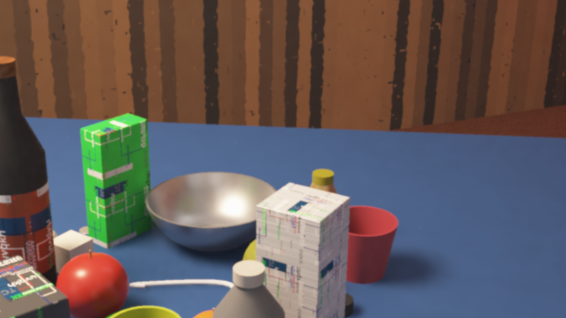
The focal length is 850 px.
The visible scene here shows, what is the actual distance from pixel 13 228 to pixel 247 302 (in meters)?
0.355

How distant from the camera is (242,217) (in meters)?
1.250

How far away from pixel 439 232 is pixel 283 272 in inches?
17.43

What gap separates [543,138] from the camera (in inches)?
63.74

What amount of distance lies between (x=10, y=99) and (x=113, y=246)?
301 mm

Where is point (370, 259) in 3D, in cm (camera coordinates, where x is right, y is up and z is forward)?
(11.1, -12.9, 108.1)

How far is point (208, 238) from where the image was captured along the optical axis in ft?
3.672

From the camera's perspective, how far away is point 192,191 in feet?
4.161

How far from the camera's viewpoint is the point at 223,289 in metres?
1.084

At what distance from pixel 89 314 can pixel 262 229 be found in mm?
258

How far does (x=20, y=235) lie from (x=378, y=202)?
0.568 metres

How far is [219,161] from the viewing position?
1.485 m

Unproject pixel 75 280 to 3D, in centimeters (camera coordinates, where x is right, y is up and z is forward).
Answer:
(-23.8, -13.9, 97.4)

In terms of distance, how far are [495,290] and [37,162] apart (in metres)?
0.594

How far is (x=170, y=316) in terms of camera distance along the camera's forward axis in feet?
2.886

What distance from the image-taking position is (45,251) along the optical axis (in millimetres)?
1033

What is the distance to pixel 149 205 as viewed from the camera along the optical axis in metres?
1.184

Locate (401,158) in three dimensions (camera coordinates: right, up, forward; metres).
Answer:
(0.213, 0.001, 1.512)
